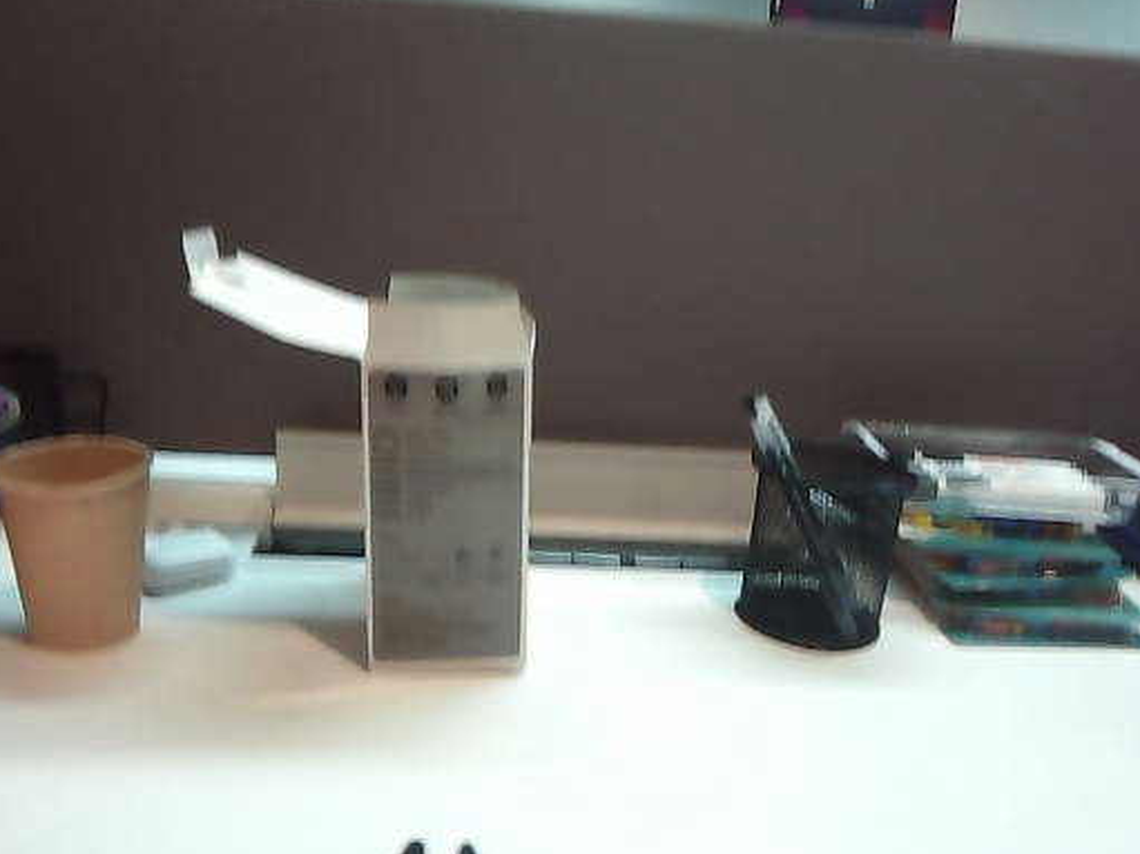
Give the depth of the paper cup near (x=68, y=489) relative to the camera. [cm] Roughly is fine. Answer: From the lens, the paper cup near (x=68, y=489) is about 47 cm away.
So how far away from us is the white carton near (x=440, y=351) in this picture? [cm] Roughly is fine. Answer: The camera sees the white carton near (x=440, y=351) at a depth of 46 cm.
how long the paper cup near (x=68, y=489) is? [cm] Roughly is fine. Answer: The estimate for the length of the paper cup near (x=68, y=489) is 11 cm.
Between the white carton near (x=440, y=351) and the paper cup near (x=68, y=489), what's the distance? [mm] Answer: In the real scene, the white carton near (x=440, y=351) and the paper cup near (x=68, y=489) are separated by 187 mm, point to point.
